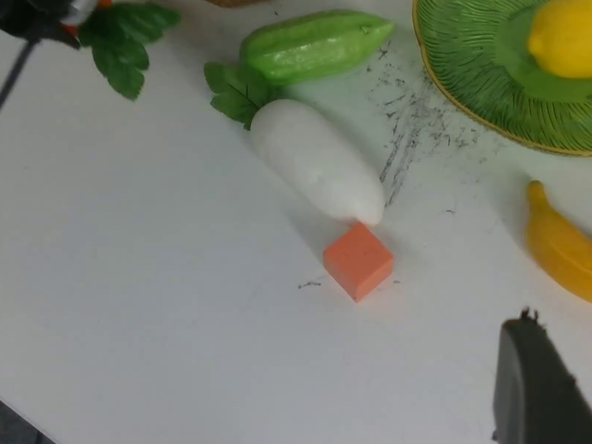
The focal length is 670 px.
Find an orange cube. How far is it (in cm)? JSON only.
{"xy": [359, 258], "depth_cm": 46.0}
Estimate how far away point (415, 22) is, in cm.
54.1
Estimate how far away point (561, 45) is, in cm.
50.4
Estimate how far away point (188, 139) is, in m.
0.551
